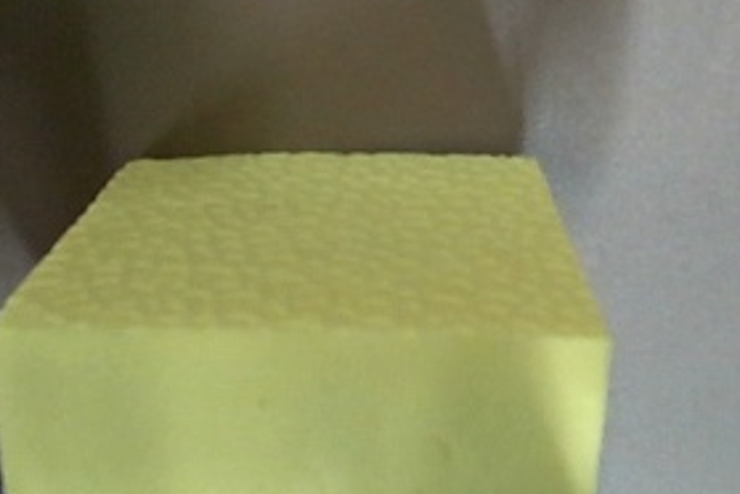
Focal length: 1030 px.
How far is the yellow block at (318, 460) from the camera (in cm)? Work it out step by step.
True span: about 6.0 cm
Opposite edges: (1, 460), (595, 460)
Apparent span = 595 - 1 = 594 px
Depth = focal length * true span / apparent span = 1030 * 6.0 / 594 = 10.4 cm
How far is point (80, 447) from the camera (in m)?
0.10
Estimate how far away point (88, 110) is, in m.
0.15
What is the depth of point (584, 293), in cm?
11.1
